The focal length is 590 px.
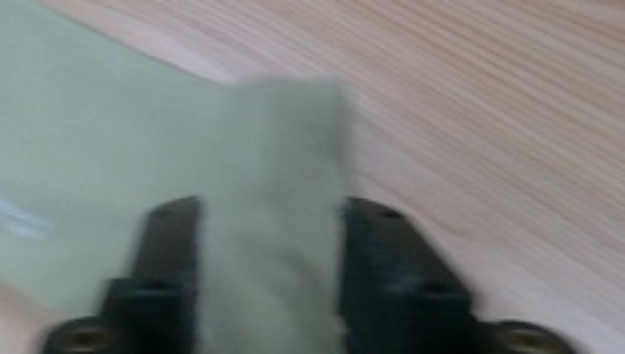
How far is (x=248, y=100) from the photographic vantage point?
0.535ft

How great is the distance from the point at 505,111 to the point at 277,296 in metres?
0.09

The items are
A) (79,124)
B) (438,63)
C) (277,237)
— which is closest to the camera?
(277,237)

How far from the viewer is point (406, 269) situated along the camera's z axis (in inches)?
3.11

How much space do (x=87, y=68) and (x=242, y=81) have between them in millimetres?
46

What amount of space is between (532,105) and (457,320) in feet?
0.39

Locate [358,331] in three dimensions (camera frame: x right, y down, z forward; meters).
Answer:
(0.006, 0.023, 0.087)

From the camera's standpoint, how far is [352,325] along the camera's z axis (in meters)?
0.09

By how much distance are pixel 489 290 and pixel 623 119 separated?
65mm

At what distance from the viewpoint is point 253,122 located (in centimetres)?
15.6

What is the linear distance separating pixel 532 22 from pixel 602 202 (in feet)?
0.19

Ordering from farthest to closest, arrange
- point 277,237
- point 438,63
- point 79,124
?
point 438,63 → point 79,124 → point 277,237

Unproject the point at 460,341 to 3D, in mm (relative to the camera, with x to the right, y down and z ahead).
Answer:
(18, 21, 75)

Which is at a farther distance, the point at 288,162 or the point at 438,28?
the point at 438,28

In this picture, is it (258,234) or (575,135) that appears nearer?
(258,234)

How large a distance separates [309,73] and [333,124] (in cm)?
3.0

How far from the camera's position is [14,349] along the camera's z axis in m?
0.14

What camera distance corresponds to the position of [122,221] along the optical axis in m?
0.14

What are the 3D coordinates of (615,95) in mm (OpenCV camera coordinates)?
(84, -22, 183)

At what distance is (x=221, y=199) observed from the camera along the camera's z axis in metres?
0.14

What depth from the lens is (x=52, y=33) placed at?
0.17 metres

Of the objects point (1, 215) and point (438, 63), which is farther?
point (438, 63)

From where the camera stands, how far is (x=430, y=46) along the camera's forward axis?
0.18m
